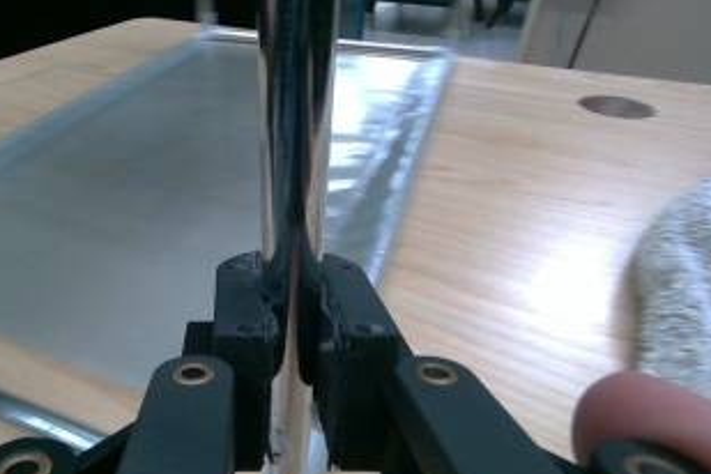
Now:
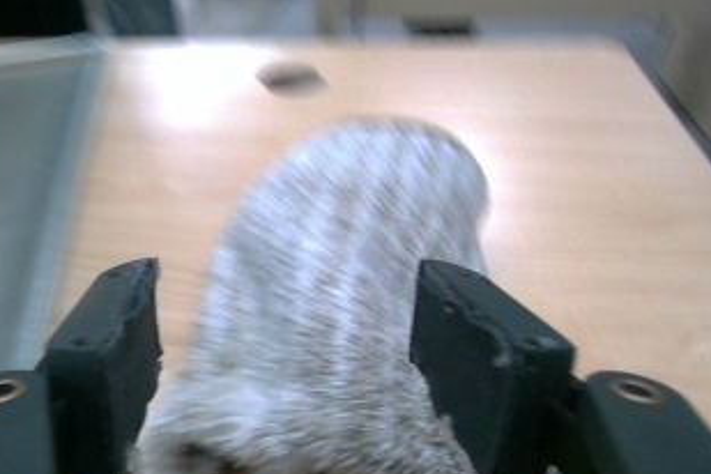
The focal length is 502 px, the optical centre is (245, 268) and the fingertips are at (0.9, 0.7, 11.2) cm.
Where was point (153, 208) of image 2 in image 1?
[491, 195]
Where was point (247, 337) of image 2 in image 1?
out of view
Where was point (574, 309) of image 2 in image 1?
out of view
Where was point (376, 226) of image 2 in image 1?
out of view
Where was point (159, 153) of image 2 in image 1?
[493, 150]
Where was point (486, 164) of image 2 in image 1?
out of view
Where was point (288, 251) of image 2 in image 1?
out of view
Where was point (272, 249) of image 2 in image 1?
out of view
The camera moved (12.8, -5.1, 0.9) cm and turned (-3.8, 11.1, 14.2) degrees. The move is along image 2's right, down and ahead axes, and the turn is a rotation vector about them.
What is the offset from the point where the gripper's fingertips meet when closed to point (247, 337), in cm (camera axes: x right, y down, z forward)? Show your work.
In image 1: out of view, so can't triangulate
Depth by eye ≈ 16.8 cm
Right of the camera = (x - centre x) * depth / focal length = (247 - 245) * 16.8 / 502 = 0.1 cm
Down from the camera = (y - centre y) * depth / focal length = (337 - 268) * 16.8 / 502 = 2.3 cm
Offset = (right, down, depth) - fingertips = (0.1, 2.3, 16.8) - (0.9, 0.7, 11.2) = (-0.8, 1.6, 5.6) cm
Would closing now pinch that exact spot? no
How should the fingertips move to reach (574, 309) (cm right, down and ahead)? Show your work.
In image 1: out of view, so can't triangulate
Depth by eye ≈ 20.4 cm
Right of the camera = (x - centre x) * depth / focal length = (574 - 245) * 20.4 / 502 = 13.4 cm
Down from the camera = (y - centre y) * depth / focal length = (309 - 268) * 20.4 / 502 = 1.7 cm
Offset = (right, down, depth) - fingertips = (13.4, 1.7, 20.4) - (0.9, 0.7, 11.2) = (12.5, 1.0, 9.2) cm
Would closing now pinch that exact spot? no
